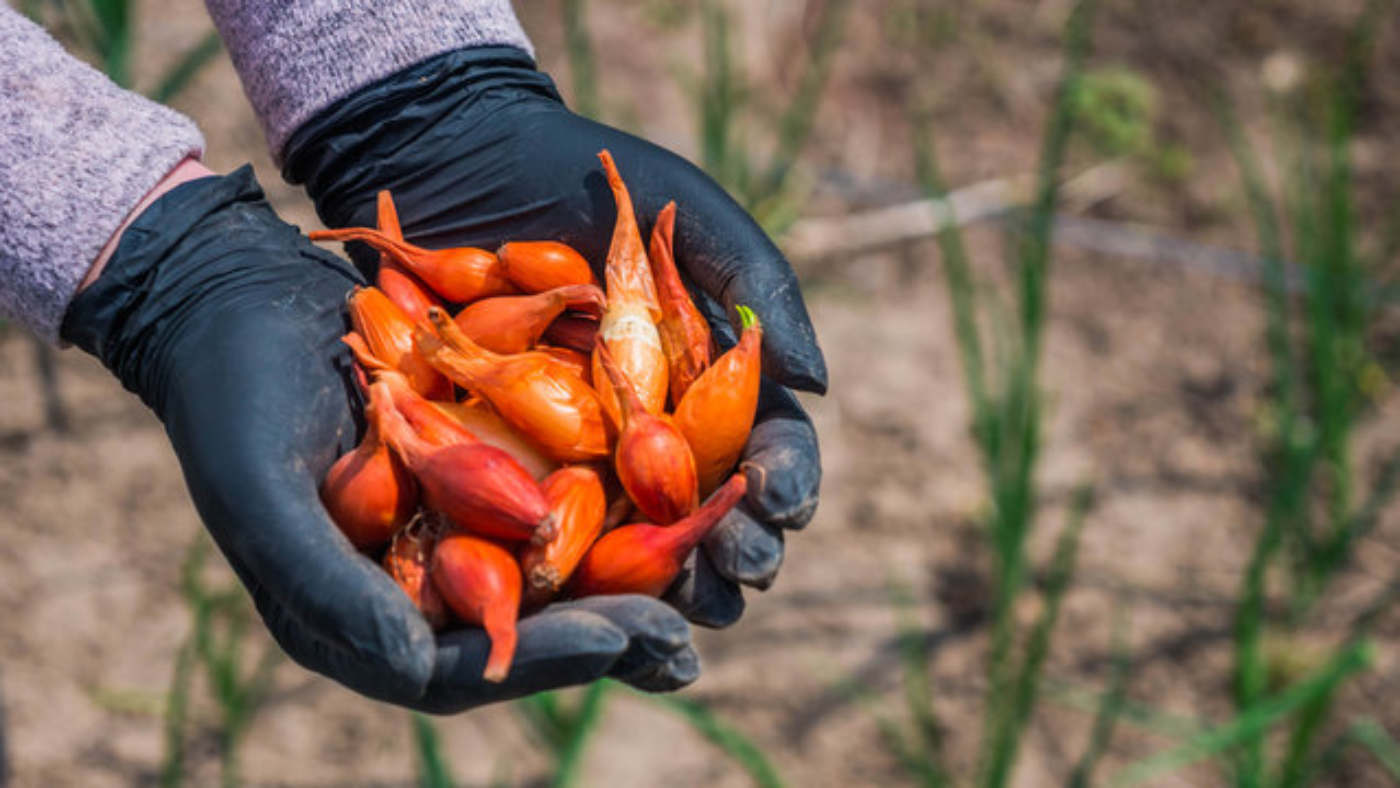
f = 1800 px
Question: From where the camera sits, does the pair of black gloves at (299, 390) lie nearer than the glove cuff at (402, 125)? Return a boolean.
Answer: True

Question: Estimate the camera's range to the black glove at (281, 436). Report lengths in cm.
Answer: 46.2cm.

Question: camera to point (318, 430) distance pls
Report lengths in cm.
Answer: 47.8cm.

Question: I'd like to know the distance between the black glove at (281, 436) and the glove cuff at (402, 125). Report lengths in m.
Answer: 0.139m.

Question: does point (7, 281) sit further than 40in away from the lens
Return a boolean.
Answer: False

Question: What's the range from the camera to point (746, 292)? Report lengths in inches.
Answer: 19.8in.

